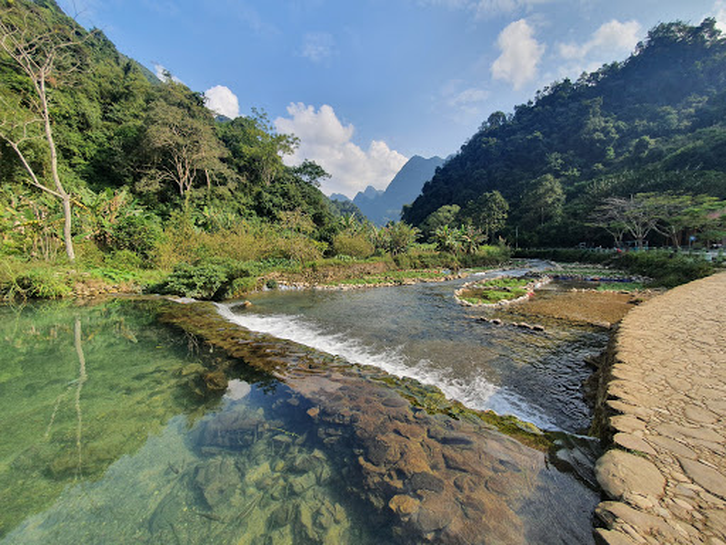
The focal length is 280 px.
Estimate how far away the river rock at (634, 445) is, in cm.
233.0
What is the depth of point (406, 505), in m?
2.047
